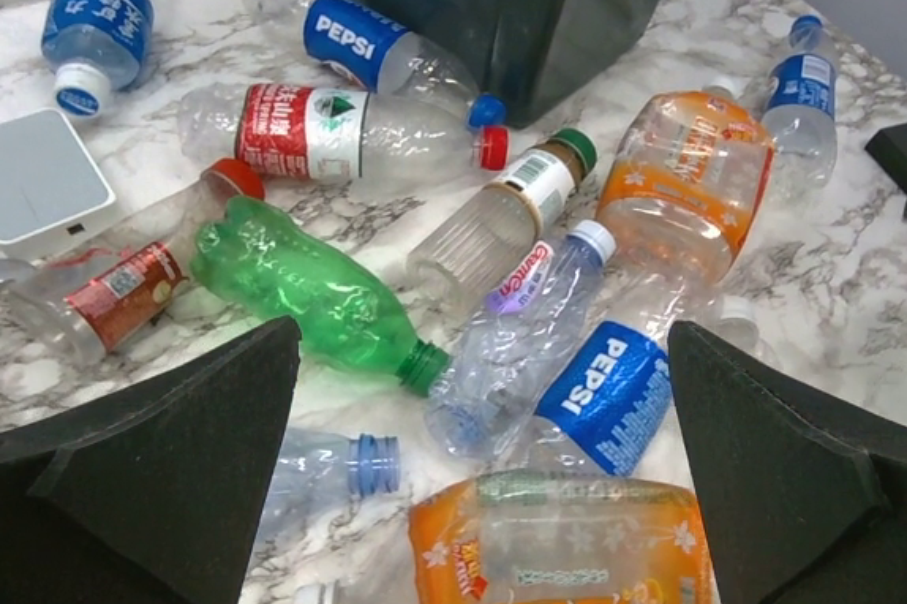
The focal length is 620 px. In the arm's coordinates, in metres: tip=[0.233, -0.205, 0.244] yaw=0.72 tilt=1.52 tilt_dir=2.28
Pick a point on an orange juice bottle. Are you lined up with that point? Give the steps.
Orange juice bottle: pixel (689, 173)
Where the gripper would land if lowered vertically: (434, 513)
Gap right in the picture ≈ 0.163 m
Gap up in the picture ≈ 0.235 m
Picture right, in the arm's axes = (cos(yaw), sin(yaw)) = (cos(0.72), sin(0.72)) = (0.752, 0.659)
Picture up, in the arm's axes = (-sin(yaw), cos(yaw)) = (-0.659, 0.752)
Move = gap right * picture right + gap up * picture up = 0.163 * (0.752, 0.659) + 0.235 * (-0.659, 0.752) = (-0.032, 0.284) m
Target = tip + move = (0.233, -0.205) + (-0.032, 0.284) = (0.201, 0.079) m
Distance to move = sqrt((-0.032)^2 + 0.284^2) = 0.286 m
Lined up (within 0.02 m)? 0.286 >= 0.02, so no
